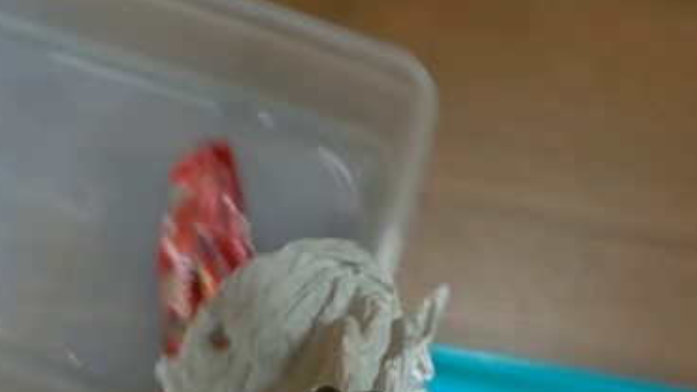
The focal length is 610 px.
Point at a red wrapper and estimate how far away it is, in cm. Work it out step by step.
Location: (204, 249)
Edge pixels: (159, 247), (251, 247)
Apparent span = 251 - 159 = 92 px
Physical span ≈ 4.6 cm
Depth = focal length * physical span / apparent span = 610 * 4.6 / 92 = 30.5 cm
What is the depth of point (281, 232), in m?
0.34
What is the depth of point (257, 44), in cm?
28.6
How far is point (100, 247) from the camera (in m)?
0.33
